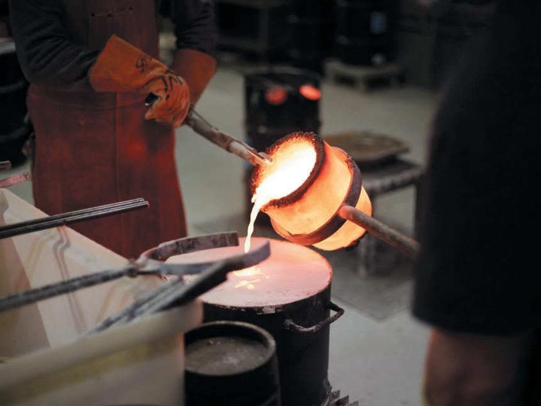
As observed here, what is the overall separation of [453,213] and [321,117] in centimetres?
595

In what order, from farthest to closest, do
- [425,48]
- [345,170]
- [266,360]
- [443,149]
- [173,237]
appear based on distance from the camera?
[425,48]
[173,237]
[345,170]
[266,360]
[443,149]

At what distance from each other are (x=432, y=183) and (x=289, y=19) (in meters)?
7.81

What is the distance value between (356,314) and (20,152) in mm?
3209

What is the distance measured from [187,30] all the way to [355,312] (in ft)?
5.56

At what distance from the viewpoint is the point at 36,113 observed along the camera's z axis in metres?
2.46

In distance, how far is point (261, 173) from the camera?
185 centimetres

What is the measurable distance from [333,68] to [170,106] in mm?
6089

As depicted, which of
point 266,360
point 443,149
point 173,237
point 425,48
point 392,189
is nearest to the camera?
point 443,149

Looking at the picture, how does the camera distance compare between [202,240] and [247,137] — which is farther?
[247,137]

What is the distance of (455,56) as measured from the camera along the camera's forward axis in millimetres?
7736

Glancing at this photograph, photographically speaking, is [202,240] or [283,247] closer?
[202,240]

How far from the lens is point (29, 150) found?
2567 millimetres

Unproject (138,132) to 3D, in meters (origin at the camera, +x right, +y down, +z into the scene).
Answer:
(-0.49, -0.26, 2.50)

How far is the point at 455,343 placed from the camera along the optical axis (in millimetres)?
1061

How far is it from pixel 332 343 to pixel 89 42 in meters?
1.78

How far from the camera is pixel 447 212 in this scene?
1.01 m

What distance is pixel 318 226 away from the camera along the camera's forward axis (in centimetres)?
167

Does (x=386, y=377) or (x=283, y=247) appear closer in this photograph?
(x=283, y=247)

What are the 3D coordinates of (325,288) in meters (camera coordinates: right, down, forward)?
(0.14, 0.22, 1.69)

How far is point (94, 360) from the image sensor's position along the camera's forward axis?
1110 millimetres

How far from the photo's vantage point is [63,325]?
1.50m

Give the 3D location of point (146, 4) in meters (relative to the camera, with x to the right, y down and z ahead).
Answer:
(-0.45, -0.72, 2.43)
